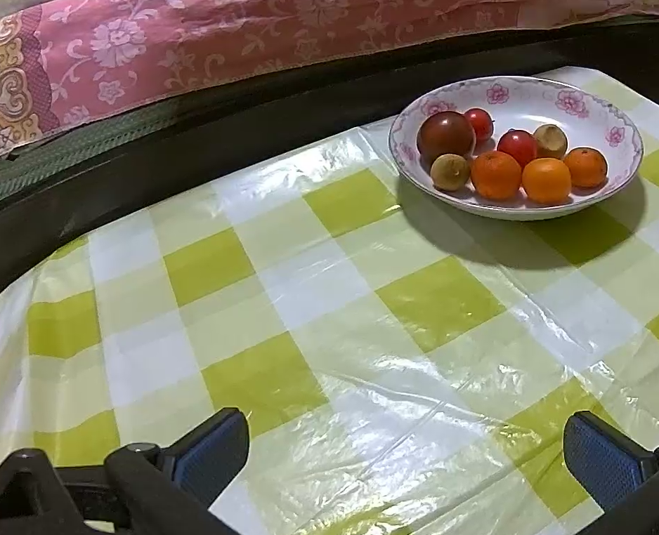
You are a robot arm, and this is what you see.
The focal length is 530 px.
> Depth of the dark round fruit located at (445, 135) from the viewer (m)?
0.353 m
> Measure the white floral bowl located at (620, 136) to the dark round fruit located at (445, 135), straight line. I need it in m.
0.135 m
> whats closer to the camera the white floral bowl located at (620, 136) or point (273, 404)
Point (273, 404)
> Any idea how far the green-and-white checked plastic cloth located at (437, 298) is from point (369, 182) (m)?
0.126 m
> I need to know which is nearer the camera, point (432, 486) or point (570, 284).
Point (432, 486)
> Guess how far the green-and-white checked plastic cloth located at (437, 298) is from the lens. I need it in m.
0.299 m
> What's the z-distance of point (296, 240) from the camera (m)?
0.359 m
